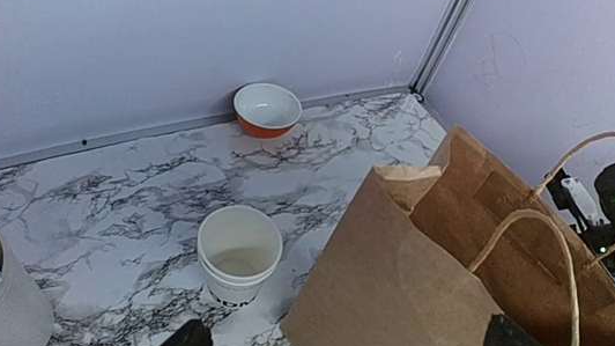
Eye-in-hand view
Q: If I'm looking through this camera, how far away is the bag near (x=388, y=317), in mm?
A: 271 millimetres.
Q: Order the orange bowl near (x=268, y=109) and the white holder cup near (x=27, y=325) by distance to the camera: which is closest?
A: The white holder cup.
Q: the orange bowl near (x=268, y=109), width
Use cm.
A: 11.2 centimetres.
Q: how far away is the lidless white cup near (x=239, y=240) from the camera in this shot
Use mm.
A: 424 millimetres.
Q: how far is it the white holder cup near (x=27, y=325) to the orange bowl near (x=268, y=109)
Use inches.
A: 20.4 inches.
